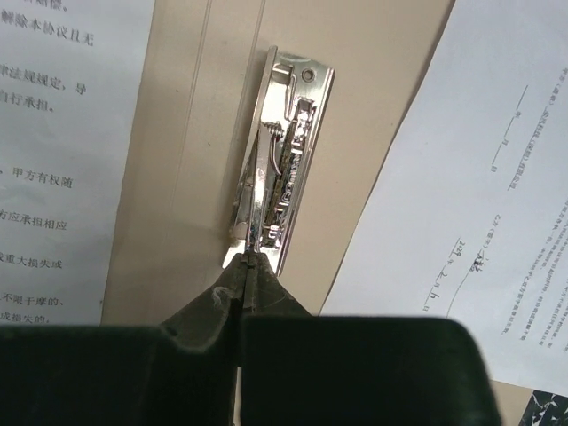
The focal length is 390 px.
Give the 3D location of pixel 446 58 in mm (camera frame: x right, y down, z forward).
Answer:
(76, -72, 182)

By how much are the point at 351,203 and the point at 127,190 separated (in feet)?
0.331

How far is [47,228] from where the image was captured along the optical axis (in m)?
0.149

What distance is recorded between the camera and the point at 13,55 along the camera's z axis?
0.131 metres

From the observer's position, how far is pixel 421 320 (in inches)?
1.35

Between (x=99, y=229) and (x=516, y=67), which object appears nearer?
(x=99, y=229)

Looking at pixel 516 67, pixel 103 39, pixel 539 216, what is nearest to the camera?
pixel 103 39

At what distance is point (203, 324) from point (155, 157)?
9.7cm

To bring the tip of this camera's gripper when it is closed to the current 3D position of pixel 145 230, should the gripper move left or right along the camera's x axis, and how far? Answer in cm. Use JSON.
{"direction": "left", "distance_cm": 4.5}

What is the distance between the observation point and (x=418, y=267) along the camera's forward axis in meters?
0.207

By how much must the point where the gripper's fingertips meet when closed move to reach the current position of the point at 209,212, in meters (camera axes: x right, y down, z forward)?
(-0.019, -0.019, 0.018)

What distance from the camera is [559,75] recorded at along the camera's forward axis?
0.665 feet

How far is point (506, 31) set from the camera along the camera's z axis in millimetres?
188

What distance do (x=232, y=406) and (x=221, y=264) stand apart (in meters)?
0.118

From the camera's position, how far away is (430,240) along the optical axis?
20.4cm

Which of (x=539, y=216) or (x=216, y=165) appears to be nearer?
(x=216, y=165)

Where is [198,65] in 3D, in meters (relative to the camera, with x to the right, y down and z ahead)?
(-0.034, -0.058, 0.150)

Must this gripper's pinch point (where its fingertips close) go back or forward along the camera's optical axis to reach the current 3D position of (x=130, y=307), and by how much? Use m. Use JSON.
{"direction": "forward", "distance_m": 0.019}

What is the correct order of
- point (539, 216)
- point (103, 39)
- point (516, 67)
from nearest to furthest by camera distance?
point (103, 39) → point (516, 67) → point (539, 216)

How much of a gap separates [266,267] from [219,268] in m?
0.058

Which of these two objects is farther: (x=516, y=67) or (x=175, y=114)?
(x=516, y=67)

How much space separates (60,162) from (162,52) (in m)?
0.058

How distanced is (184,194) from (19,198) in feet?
0.205

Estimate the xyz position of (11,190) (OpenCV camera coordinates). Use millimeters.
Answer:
(-104, -9, 141)

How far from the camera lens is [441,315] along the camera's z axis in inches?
8.64

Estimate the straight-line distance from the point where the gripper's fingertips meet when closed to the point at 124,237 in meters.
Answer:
0.055

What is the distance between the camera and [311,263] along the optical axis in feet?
0.615
